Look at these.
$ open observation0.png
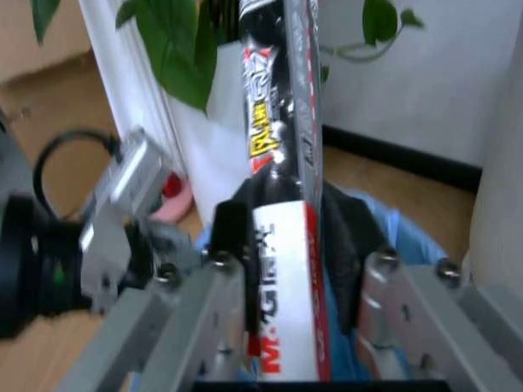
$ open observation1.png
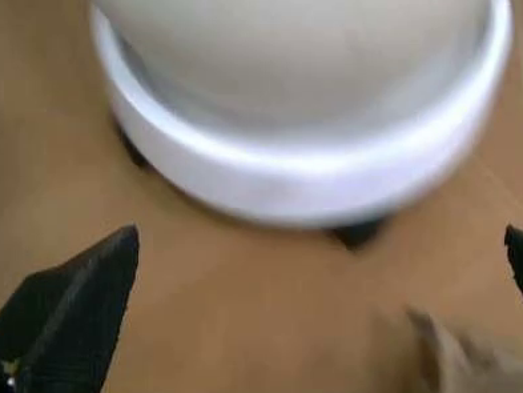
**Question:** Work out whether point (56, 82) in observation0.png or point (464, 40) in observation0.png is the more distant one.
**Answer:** Looks like point (56, 82) in observation0.png.

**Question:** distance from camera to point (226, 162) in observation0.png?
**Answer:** It's about 638 millimetres away.

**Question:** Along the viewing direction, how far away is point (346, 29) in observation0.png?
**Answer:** 850 millimetres.

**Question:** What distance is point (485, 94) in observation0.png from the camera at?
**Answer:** Somewhere near 675 millimetres.

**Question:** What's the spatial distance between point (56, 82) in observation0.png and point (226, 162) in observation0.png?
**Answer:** Just about 647 millimetres.

